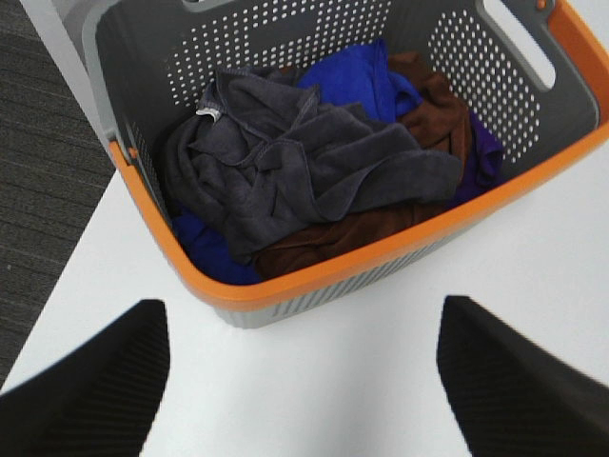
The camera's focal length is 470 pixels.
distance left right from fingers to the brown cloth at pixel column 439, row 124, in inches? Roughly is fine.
6 in to the right, more or less.
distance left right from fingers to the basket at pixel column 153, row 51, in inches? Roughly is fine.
5 in to the left, more or less.
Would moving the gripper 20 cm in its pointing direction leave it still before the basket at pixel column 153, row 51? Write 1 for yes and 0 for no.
1
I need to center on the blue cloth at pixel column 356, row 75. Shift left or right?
Right, I think.
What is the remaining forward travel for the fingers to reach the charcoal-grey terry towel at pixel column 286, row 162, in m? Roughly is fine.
Close to 0.29 m.
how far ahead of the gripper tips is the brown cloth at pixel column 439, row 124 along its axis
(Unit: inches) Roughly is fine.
The brown cloth at pixel column 439, row 124: 15 in.
